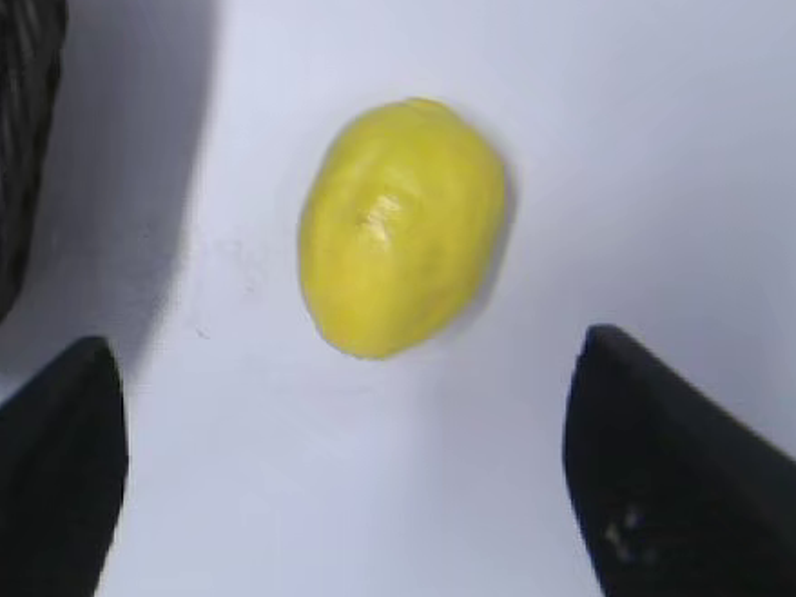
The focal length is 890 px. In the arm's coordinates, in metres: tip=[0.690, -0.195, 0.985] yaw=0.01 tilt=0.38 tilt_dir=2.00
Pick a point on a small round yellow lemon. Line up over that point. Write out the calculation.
Small round yellow lemon: at (401, 227)
Spot straight below the gripper: (421, 264)
Offset right in the picture ≈ -0.006 m
Offset up in the picture ≈ 0.011 m
Picture right, in the arm's axes = (cos(yaw), sin(yaw)) = (cos(0.01), sin(0.01)) = (1.000, 0.010)
Picture up, in the arm's axes = (-sin(yaw), cos(yaw)) = (-0.010, 1.000)
Move = offset right × picture right + offset up × picture up = -0.006 × (1.000, 0.010) + 0.011 × (-0.010, 1.000) = (-0.006, 0.011) m
Goal = tip + move = (0.690, -0.195) + (-0.006, 0.011) = (0.684, -0.184) m
Distance to move = √((-0.006)² + 0.011²) = 0.013 m
Lined up to begin with (within 0.02 m)? 0.013 < 0.02, so yes
